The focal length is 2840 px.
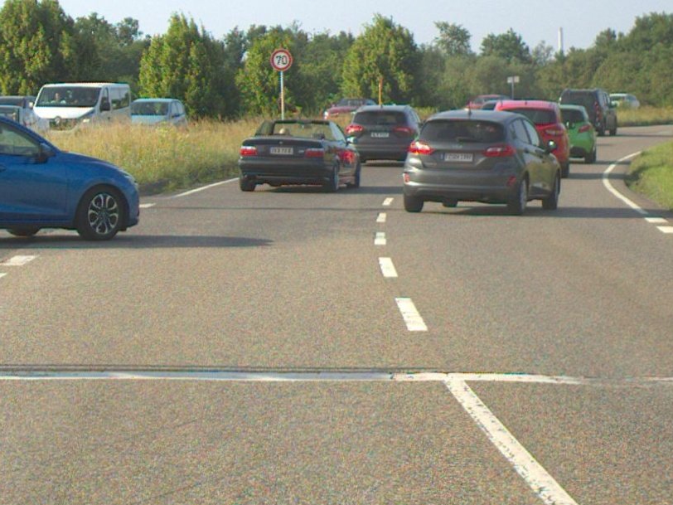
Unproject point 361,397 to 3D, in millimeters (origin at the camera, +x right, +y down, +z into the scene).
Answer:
(131, 759, 15042)

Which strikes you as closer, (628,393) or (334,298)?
(628,393)

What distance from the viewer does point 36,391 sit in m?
15.1

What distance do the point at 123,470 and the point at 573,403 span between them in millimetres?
3685

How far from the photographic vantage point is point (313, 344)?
18.2m

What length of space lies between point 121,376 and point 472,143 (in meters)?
23.4

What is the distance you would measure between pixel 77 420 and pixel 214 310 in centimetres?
729

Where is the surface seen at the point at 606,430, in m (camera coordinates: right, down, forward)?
(1.28, 0.85, 13.69)

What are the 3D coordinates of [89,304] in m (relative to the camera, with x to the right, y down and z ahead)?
(-1.86, 0.39, 21.41)

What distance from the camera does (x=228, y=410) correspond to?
1440 cm

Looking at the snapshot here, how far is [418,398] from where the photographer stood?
48.9 feet

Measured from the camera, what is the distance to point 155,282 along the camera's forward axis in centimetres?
2389

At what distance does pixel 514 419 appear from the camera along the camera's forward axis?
1399 centimetres

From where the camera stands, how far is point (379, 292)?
23.2m

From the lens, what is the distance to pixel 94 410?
1423 centimetres

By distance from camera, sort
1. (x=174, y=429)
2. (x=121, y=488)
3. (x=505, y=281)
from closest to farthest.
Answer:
(x=121, y=488)
(x=174, y=429)
(x=505, y=281)

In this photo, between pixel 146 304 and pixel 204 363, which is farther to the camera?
pixel 146 304

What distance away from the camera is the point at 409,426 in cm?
1367

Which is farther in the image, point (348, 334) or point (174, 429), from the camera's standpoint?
point (348, 334)

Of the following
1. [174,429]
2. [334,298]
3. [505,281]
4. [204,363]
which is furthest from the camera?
[505,281]

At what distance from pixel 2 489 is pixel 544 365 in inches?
247

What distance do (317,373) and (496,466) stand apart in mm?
4418

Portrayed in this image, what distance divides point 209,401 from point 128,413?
2.53 feet
